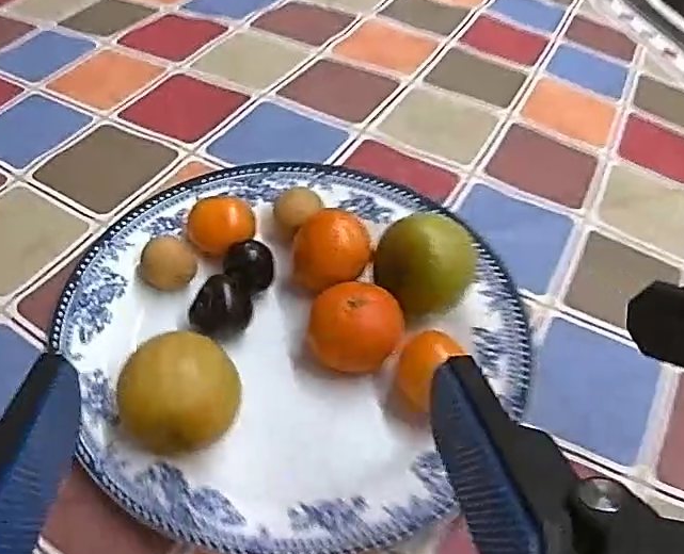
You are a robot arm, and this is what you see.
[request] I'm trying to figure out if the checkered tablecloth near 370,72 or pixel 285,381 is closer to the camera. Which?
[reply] pixel 285,381
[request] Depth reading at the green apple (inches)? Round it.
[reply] approx. 11 inches
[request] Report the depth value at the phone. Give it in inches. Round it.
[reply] not found
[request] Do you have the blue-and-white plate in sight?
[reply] yes
